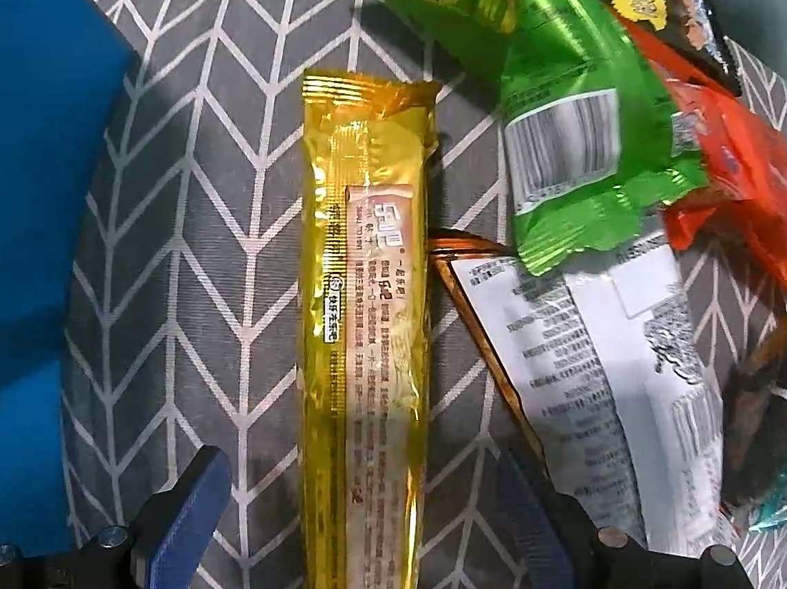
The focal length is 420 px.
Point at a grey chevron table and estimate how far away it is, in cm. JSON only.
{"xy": [200, 166], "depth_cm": 12.6}
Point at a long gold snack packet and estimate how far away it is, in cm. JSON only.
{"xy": [365, 358], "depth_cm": 10.2}
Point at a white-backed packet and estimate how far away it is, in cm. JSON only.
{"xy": [605, 372], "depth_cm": 9.5}
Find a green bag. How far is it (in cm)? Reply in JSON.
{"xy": [564, 104], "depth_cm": 7.6}
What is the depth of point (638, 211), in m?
0.088
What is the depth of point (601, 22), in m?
0.067
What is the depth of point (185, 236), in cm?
12.7
